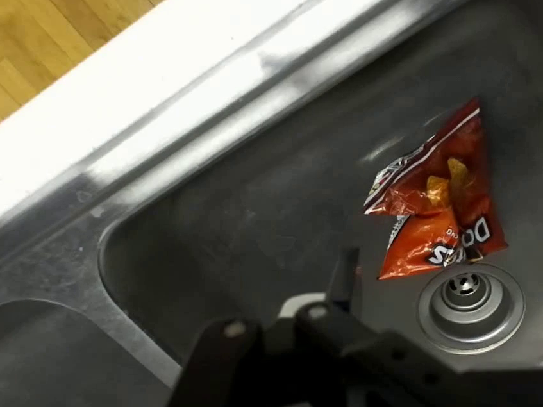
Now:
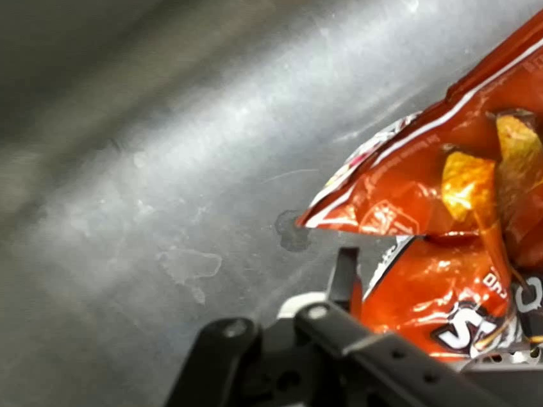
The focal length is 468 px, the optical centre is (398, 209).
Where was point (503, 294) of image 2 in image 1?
[456, 237]
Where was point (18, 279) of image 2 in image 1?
[189, 259]
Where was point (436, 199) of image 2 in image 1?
[425, 196]
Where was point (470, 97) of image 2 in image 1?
[434, 149]
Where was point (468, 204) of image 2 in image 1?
[439, 198]
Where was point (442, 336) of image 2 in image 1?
[429, 259]
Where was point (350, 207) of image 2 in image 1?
[384, 203]
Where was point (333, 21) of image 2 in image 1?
[361, 110]
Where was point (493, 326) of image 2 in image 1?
[452, 251]
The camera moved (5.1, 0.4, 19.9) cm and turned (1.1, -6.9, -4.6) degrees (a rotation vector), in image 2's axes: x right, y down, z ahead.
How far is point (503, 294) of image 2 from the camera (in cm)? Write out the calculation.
In image 1: (456, 237)
Lens distortion: small
Without the rotation = (456, 237) rotated by (-1.1, 6.9, 4.6) degrees = (512, 254)
Parallax in y = 254 − 294 = -40 px
Pixels from centre = 254 − 209 = 45 px
Depth = (focal length × move down − pixels from centre × move ahead) ÷ parallax = (468 × 0.4 − 45 × 19.9) ÷ (-40) = (187.2 − 895.5) ÷ (-40) = -708.3 ÷ (-40) = 17.7 cm
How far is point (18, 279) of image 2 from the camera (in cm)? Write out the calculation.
In image 1: (189, 259)
Lens distortion: small
Without the rotation = (189, 259) rotated by (-1.1, 6.9, 4.6) degrees = (250, 252)
Parallax in x = 250 − 18 = 232 px
Pixels from centre = 250 − 398 = -148 px
Depth = (focal length × move right − pixels from centre × move ahead) ÷ parallax = (468 × 5.1 − (-148) × 19.9) ÷ 232 = (2386.8 − (-2945.2)) ÷ 232 = 5332 ÷ 232 = 23.0 cm
